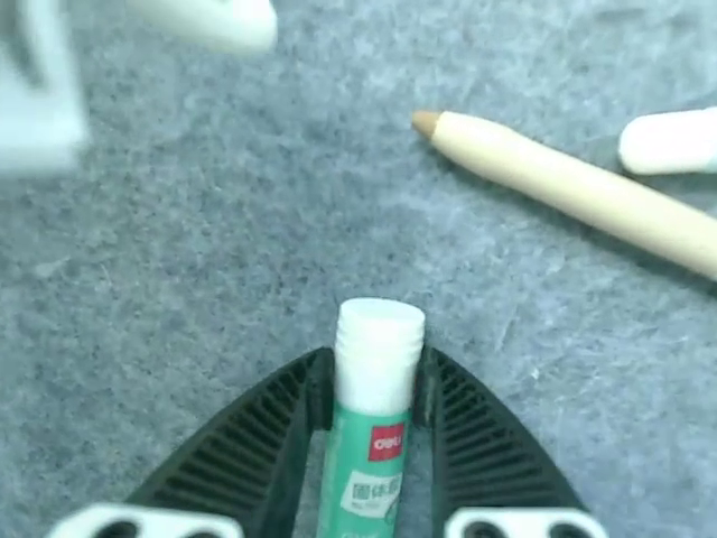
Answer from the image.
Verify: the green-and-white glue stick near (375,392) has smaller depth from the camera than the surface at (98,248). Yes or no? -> yes
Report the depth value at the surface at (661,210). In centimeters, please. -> The depth is 9.7 cm.
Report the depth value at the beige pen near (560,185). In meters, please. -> The beige pen near (560,185) sits about 0.101 m away.
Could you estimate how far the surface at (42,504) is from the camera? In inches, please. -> Depth: 6.4 in.
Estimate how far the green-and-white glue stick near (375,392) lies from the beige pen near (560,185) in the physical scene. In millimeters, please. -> I'd say 57 mm.
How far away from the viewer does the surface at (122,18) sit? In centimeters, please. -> Maybe 12.4 cm.
